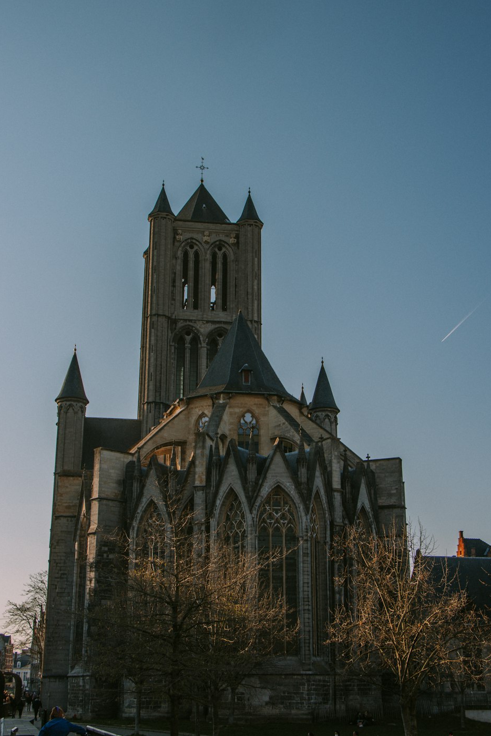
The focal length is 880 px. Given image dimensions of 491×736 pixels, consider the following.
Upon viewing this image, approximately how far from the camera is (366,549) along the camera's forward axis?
3573 centimetres

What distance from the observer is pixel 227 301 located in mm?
64893

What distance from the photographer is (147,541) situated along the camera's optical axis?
37280 millimetres

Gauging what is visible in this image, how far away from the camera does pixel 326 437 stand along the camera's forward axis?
42.6 meters

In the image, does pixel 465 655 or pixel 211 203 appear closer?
pixel 465 655

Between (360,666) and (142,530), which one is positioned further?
(142,530)

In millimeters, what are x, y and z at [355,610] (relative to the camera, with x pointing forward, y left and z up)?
(35725, -4438, -9787)

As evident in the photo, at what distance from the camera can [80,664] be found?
39078mm

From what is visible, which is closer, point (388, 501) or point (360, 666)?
point (360, 666)

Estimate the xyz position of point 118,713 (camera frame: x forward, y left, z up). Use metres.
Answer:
(38.54, 5.54, -15.00)

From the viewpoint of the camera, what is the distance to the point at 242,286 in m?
64.8

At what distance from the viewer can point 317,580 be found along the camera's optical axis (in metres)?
36.9

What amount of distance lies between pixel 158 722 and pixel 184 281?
3638cm

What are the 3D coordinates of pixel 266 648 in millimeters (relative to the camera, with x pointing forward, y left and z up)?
(32912, -789, -10419)

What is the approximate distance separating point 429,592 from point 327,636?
23.6ft

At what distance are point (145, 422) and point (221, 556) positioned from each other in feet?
85.0

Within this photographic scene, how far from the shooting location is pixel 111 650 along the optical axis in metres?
24.4

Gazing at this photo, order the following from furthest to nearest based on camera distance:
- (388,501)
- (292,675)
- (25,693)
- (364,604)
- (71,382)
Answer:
(25,693)
(71,382)
(388,501)
(292,675)
(364,604)

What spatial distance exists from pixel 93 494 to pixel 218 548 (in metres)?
8.73

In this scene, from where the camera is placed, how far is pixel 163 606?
27753mm

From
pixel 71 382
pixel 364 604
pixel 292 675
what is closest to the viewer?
pixel 364 604

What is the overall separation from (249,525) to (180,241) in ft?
112

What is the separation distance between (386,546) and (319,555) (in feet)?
16.5
